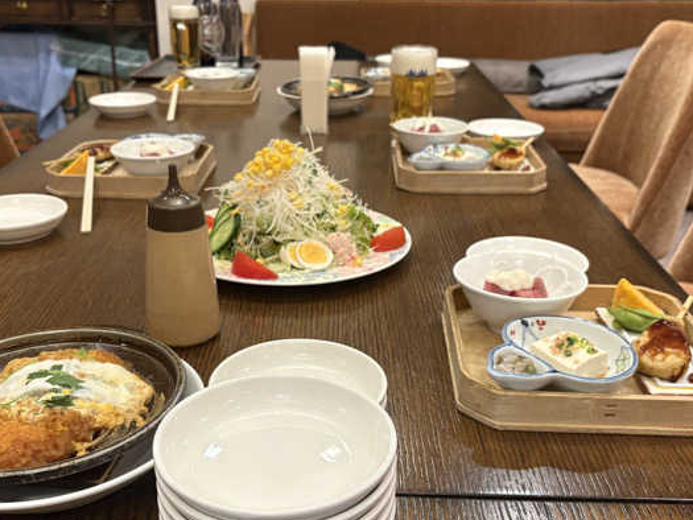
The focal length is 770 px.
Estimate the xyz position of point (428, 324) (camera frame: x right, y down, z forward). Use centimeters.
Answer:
(11, 8, 100)

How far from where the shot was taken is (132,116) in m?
2.11

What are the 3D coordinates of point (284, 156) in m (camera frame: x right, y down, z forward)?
(-0.10, -0.16, 1.21)

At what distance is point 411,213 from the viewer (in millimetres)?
1419

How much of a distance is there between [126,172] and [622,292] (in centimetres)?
98

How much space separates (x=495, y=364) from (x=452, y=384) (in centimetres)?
7

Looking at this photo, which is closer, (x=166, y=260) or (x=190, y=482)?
(x=190, y=482)

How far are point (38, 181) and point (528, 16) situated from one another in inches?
141

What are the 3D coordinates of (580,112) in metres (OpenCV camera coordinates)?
(1.16, -0.73, 3.91)

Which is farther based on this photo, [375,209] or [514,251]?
[375,209]

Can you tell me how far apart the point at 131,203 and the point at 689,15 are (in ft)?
13.0

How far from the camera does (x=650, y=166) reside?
2232 millimetres

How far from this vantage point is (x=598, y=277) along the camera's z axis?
1.13m

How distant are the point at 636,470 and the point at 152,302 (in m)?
0.55

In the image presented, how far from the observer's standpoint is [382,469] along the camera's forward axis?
1.72 ft

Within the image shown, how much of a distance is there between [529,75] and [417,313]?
3.58 metres

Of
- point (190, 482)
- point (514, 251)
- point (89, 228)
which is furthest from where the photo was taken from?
point (89, 228)

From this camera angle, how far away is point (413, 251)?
1246 millimetres

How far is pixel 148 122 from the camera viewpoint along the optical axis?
2.06 meters

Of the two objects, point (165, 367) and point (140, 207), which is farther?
point (140, 207)

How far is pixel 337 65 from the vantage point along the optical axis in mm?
2970

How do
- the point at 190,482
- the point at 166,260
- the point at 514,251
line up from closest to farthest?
the point at 190,482
the point at 166,260
the point at 514,251

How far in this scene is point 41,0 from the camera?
4512 mm
